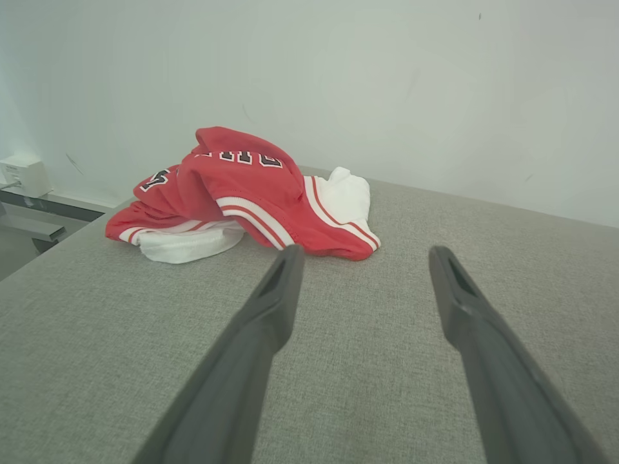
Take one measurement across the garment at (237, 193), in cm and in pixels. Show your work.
True size ≈ 24.1 cm
Edges: (135, 196), (369, 191)
Size in the image = √((369 − 135)² + (196 − 191)²) = 234 px
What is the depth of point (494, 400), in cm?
6.3
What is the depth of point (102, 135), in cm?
69.5
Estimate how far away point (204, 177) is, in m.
0.25
